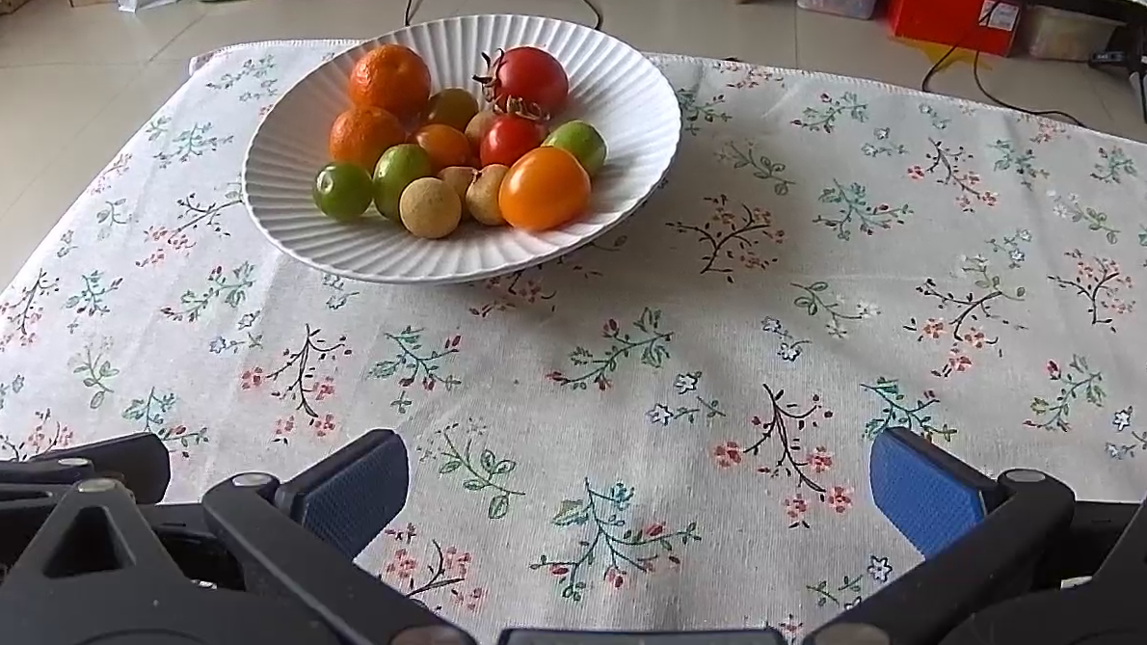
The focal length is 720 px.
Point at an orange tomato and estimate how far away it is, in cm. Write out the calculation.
Pixel: (546, 189)
Endpoints: (502, 213), (582, 167)
Size in pixels = √((582 - 502)² + (213 - 167)²) = 92 px
Real size ≈ 3.6 cm
Depth = focal length · real size / size in pixels = 720 · 3.6 / 92 = 28.2 cm
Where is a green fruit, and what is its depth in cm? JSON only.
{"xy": [342, 189], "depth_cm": 28.0}
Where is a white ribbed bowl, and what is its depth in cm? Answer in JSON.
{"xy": [621, 93], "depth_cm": 35.0}
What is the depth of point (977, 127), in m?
0.399
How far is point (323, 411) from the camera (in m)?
0.258
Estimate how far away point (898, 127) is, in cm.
39.3
